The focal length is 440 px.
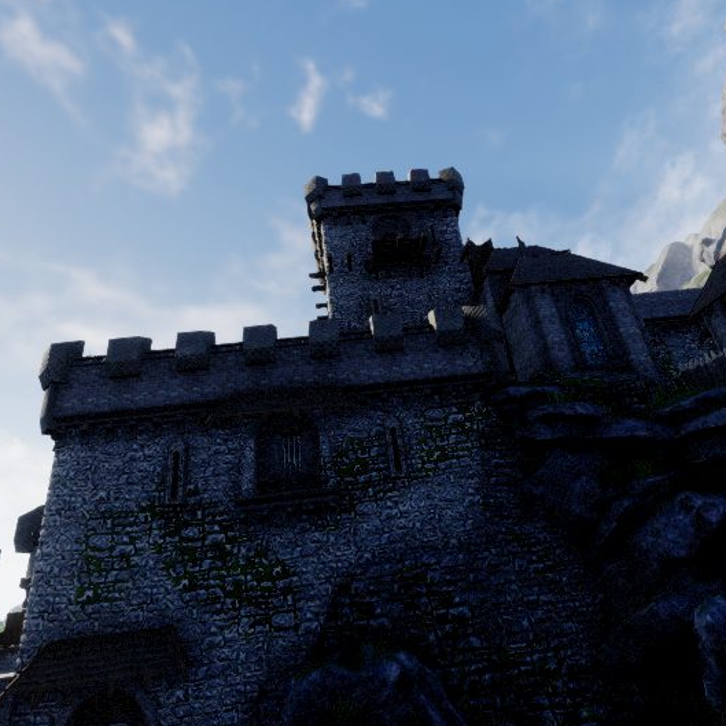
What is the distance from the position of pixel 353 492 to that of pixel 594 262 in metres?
18.1

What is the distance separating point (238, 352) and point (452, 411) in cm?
1029

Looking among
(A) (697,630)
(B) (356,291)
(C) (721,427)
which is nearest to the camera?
(A) (697,630)

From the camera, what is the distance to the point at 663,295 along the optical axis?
36403 mm

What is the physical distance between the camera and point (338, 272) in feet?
97.9

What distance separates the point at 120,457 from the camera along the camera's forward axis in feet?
62.9

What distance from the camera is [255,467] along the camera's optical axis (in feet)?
62.7

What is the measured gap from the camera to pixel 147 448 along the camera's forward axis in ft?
63.4

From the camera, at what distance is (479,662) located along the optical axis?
1524 centimetres

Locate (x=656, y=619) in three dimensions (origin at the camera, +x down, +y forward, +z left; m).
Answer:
(8.26, 13.80, -9.49)

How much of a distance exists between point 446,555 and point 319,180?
26.5 m

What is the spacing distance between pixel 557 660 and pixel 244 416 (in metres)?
14.9

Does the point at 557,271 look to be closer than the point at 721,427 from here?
No

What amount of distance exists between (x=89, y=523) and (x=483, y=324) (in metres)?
18.9

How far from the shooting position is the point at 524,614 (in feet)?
52.5

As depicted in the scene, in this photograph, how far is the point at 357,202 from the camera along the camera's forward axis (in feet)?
104

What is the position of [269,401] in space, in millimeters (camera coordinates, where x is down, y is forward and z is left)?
(1656, 19330, 4025)

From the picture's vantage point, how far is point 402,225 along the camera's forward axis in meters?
31.7

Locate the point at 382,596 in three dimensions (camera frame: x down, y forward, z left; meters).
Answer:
(8.75, 16.53, -0.75)

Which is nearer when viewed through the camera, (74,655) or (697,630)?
(697,630)

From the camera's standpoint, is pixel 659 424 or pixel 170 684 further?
pixel 659 424

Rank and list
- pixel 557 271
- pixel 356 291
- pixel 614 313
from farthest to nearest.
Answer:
pixel 356 291
pixel 557 271
pixel 614 313

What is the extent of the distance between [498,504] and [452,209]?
22325 mm
